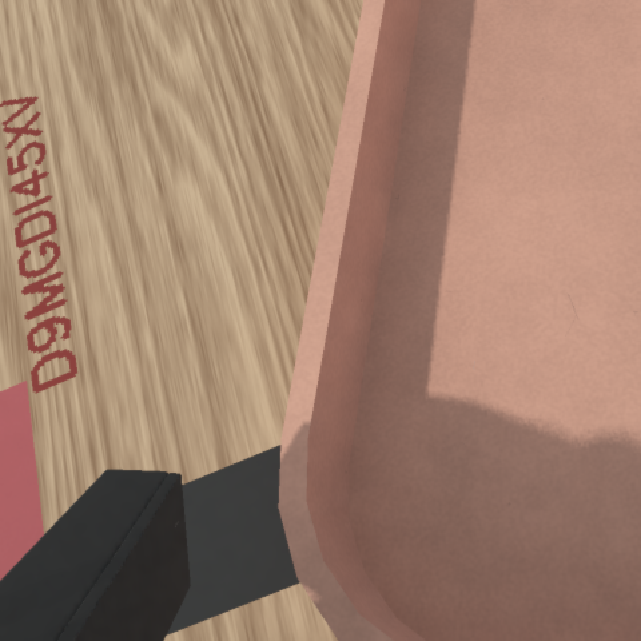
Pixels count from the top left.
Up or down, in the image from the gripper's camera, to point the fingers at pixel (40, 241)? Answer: up
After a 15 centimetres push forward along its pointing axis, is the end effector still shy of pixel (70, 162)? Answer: no
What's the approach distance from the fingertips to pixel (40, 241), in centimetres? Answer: 8.6
